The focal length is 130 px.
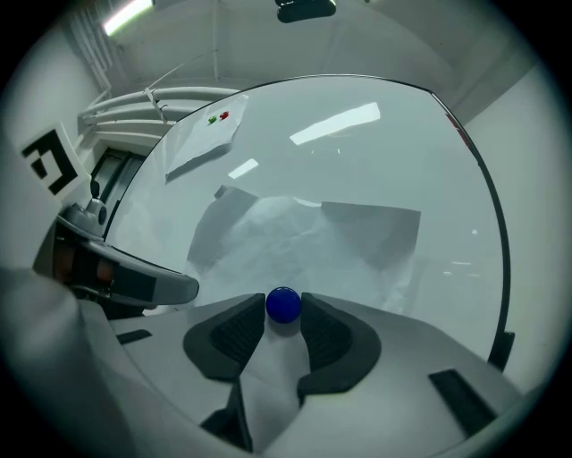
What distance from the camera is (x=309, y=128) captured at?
0.177 metres

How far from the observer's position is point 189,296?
99 millimetres

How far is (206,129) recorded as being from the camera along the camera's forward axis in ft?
0.961

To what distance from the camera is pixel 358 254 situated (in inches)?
3.85

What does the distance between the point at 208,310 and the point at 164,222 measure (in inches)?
8.35

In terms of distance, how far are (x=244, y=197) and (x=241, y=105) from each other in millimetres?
351

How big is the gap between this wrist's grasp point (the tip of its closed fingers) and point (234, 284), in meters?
0.043

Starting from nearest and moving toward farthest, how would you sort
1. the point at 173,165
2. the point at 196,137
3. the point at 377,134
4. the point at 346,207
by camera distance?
the point at 346,207 → the point at 377,134 → the point at 173,165 → the point at 196,137

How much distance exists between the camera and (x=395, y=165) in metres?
0.121

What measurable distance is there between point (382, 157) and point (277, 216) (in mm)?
140

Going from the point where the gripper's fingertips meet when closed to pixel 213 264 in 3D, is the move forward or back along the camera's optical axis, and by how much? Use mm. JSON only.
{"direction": "forward", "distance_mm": 25}

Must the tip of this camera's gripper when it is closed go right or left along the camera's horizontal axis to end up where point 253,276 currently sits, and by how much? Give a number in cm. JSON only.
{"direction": "left", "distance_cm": 2.2}

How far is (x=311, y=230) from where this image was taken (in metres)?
0.116

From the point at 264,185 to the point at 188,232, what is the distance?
0.405ft

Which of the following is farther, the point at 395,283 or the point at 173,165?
the point at 173,165

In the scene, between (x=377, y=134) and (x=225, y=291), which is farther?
(x=377, y=134)

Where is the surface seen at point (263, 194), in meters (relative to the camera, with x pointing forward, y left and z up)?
(0.149, 0.025, 0.036)

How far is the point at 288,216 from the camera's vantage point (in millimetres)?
127

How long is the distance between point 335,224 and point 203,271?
0.473 ft

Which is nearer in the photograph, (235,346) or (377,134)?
(235,346)

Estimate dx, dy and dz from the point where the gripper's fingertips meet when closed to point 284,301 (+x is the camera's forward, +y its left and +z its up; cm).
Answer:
(0.1, -0.6, -1.2)

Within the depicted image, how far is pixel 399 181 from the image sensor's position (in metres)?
0.113

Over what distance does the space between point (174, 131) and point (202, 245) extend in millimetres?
738

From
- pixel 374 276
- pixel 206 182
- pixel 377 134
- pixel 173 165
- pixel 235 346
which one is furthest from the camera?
pixel 173 165

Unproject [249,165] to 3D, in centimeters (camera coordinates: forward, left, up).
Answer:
(17.7, 5.0, 8.6)

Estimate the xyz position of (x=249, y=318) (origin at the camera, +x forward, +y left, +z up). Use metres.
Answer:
(0.082, 0.025, -0.064)

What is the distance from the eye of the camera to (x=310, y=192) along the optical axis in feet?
0.440
